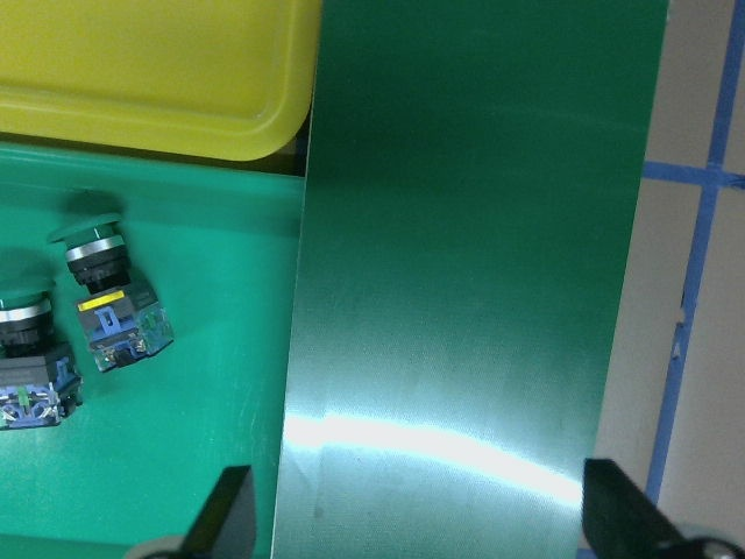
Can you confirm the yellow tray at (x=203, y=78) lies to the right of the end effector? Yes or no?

no

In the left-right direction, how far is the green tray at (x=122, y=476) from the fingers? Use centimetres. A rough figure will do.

From here, 16 centimetres to the left.

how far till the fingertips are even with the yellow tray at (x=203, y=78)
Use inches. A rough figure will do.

6 inches along the approach axis.

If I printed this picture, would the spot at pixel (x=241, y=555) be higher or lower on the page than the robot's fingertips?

The spot at pixel (x=241, y=555) is lower in the picture.

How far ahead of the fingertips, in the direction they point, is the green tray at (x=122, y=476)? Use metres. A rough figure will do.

Close to 0.15 metres.

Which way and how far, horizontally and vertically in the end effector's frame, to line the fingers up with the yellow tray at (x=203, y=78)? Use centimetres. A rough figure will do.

Move 11 centimetres to the left and 15 centimetres up.

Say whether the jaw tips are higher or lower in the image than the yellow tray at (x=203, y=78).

In the image, the jaw tips appear lower than the yellow tray at (x=203, y=78).

